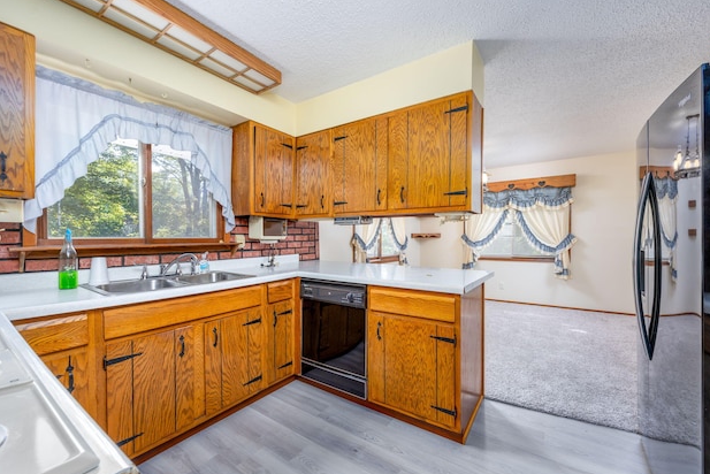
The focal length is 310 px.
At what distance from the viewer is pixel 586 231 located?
4.69 metres

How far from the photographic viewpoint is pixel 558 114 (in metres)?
3.18

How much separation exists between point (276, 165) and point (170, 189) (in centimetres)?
86

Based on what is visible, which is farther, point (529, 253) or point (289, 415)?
point (529, 253)

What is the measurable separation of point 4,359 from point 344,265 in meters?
2.25

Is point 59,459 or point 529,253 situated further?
point 529,253

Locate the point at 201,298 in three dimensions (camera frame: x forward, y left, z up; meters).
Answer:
(1.86, 0.92, -0.37)

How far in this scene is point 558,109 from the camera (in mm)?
3074

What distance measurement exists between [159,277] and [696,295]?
107 inches

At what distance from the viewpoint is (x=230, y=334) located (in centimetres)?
201

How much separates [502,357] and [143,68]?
369cm

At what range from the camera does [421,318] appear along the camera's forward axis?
1879 mm

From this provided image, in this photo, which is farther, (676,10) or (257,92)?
(257,92)

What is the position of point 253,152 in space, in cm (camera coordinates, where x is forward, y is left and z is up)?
(259, 85, 70)

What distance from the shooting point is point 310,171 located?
2.87m

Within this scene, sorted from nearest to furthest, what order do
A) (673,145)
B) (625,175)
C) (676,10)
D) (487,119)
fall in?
(673,145), (676,10), (487,119), (625,175)

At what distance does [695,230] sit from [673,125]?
0.45m

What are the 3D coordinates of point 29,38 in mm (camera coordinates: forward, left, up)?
(1526, 1586, 966)

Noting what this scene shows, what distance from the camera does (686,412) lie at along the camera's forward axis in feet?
3.51

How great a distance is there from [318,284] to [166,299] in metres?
0.98

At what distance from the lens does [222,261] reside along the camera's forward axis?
103 inches

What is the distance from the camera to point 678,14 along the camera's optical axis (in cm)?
180

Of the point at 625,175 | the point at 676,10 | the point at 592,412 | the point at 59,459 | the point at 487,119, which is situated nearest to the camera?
the point at 59,459
